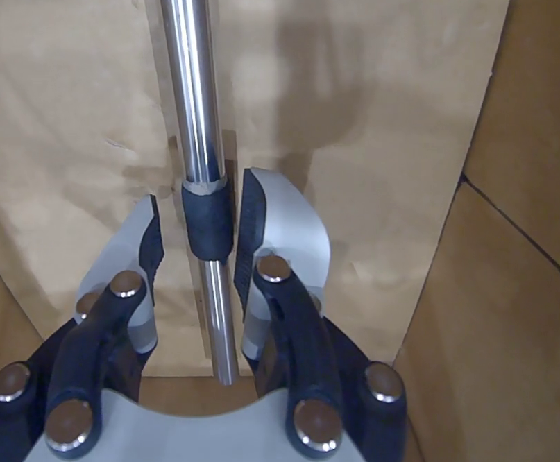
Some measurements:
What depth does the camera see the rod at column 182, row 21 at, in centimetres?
Approximately 7.8 centimetres.
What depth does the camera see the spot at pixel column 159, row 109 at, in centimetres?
Approximately 11.2 centimetres.
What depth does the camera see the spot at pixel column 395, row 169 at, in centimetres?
Approximately 13.9 centimetres.
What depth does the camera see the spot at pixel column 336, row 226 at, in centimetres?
Approximately 15.5 centimetres.
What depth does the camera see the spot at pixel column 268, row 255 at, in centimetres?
Approximately 9.4 centimetres.
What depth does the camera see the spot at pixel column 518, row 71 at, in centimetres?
Approximately 10.1 centimetres.
